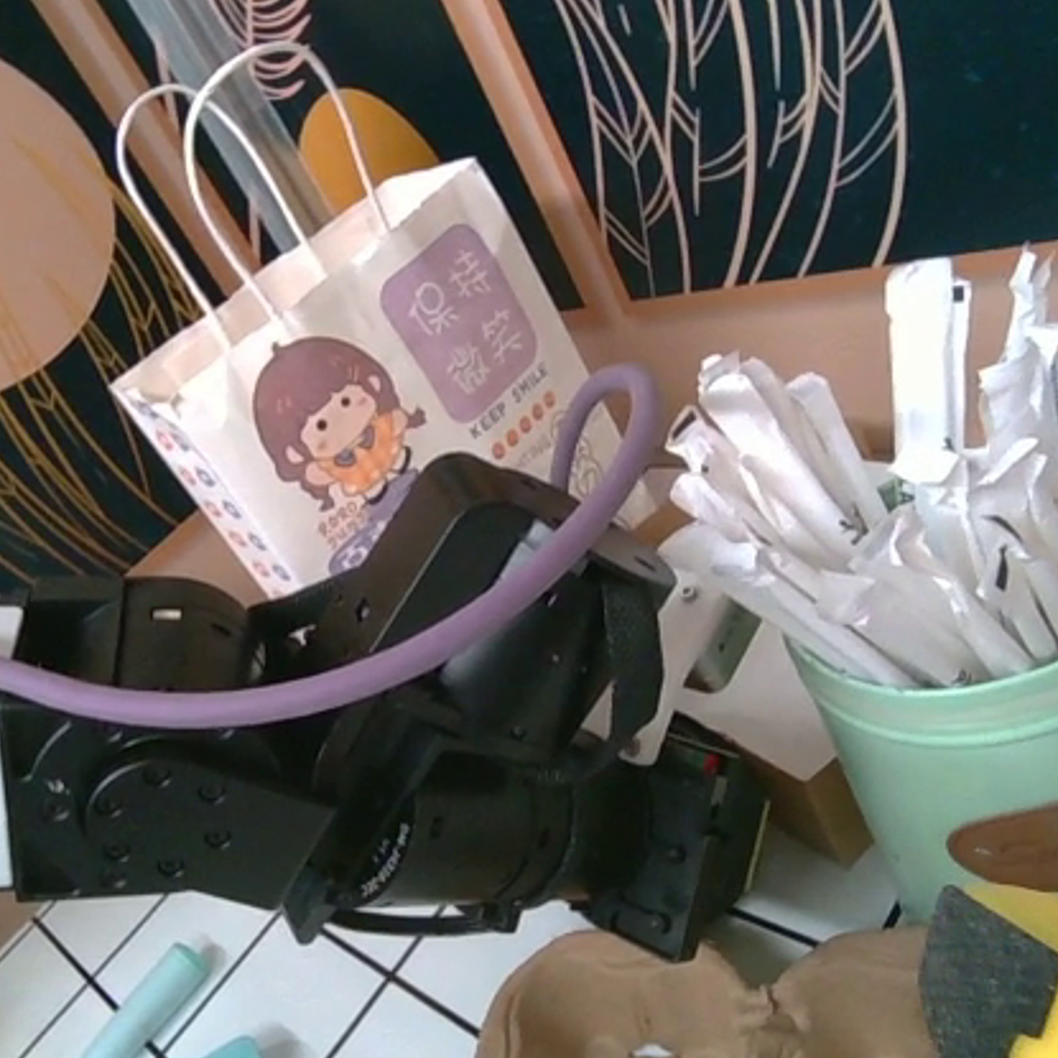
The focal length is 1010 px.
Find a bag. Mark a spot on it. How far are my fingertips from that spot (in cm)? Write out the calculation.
Where the fingertips would meet: pixel (434, 948), depth ≈ 9.3 cm
Bag: pixel (404, 337), depth ≈ 50.3 cm
Ahead = object depth - fingertip depth = 50.3 - 9.3 = 41.0 cm
Right of the fingertips ≈ -0.6 cm
Down from the fingertips ≈ -15.4 cm
Total distance = sqrt(ahead^2 + right^2 + down^2) = sqrt(41.0^2 + (-0.6)^2 + (-15.4)^2) = 43.8 cm
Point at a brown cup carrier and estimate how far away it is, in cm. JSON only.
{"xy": [608, 1043], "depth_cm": 40.4}
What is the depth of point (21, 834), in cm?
22.7
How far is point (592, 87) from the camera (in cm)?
59.8
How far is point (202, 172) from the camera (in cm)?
80.3
